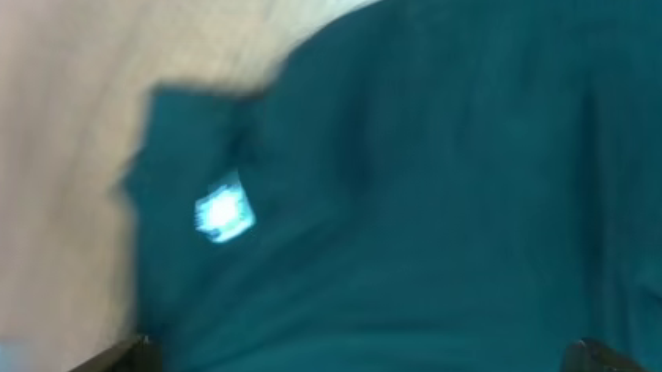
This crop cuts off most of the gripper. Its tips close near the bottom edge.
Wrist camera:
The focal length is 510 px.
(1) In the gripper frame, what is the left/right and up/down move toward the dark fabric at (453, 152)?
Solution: 54 millimeters to the right, 41 millimeters down.
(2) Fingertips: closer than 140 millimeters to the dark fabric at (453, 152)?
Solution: Nope.
